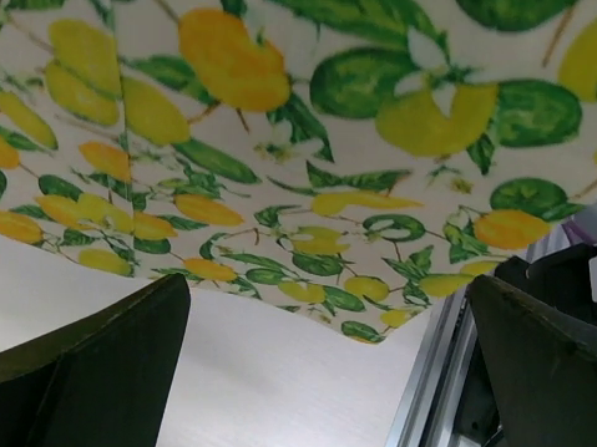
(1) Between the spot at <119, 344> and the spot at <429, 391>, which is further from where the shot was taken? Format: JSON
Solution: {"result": "spot at <429, 391>"}
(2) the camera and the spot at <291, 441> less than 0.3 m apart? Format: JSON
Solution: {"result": false}
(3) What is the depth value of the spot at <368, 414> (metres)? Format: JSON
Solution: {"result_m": 0.405}
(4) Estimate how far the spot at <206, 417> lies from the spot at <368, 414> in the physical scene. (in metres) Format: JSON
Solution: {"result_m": 0.133}
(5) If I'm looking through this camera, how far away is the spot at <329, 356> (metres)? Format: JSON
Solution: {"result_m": 0.421}
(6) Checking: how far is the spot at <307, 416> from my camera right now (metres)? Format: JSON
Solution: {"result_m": 0.394}
